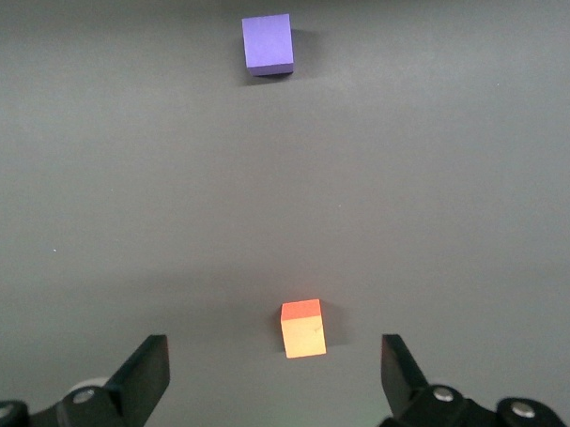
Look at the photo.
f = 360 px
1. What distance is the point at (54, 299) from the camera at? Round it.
61 cm
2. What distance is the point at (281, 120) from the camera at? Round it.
54 cm
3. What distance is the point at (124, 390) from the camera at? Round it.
12 cm
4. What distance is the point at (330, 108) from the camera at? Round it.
54 cm
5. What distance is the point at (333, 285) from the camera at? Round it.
59 cm
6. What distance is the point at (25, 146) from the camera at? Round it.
56 cm
